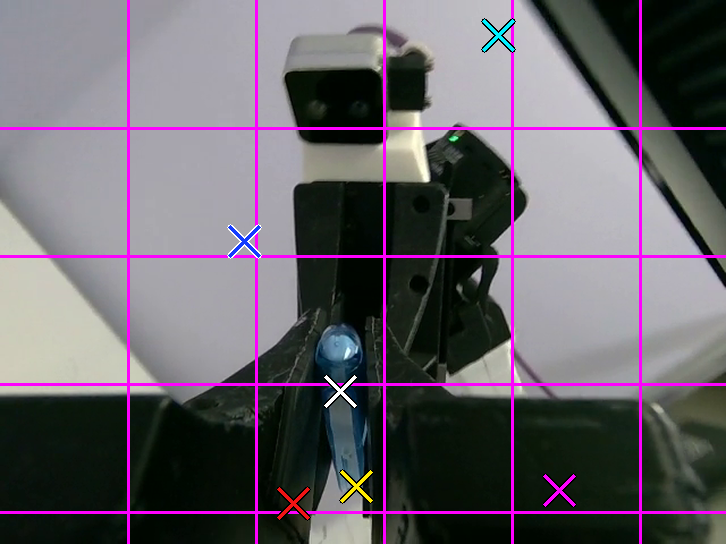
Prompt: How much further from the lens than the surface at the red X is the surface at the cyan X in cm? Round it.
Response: The difference in camera distance, the surface at the cyan X minus the surface at the red X, is 64 centimetres.

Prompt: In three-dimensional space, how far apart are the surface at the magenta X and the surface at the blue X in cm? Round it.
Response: distance from the surface at the magenta X to the surface at the blue X is roughly 79 centimetres

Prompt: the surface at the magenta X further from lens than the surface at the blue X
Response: no

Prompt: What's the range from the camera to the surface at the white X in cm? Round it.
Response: The camera is separated from the surface at the white X by 11 centimetres.

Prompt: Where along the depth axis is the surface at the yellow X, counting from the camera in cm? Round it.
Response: The distance between the lens and the surface at the yellow X is 13 centimetres.

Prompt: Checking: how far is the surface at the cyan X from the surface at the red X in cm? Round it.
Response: The estimated distance from the surface at the red X to the surface at the cyan X is 81 centimetres.

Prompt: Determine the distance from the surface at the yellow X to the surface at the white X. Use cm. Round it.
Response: In the real scene, the surface at the yellow X and the surface at the white X are separated by 4 centimetres, point to point.

